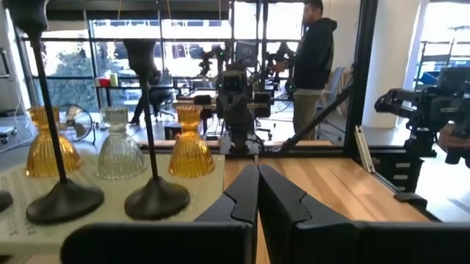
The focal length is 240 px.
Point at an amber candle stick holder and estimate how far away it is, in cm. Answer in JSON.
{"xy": [192, 162], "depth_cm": 33.6}
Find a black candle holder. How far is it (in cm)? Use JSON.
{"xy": [157, 201], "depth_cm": 24.5}
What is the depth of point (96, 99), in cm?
430.4
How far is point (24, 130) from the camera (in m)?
3.54
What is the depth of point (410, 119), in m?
0.82
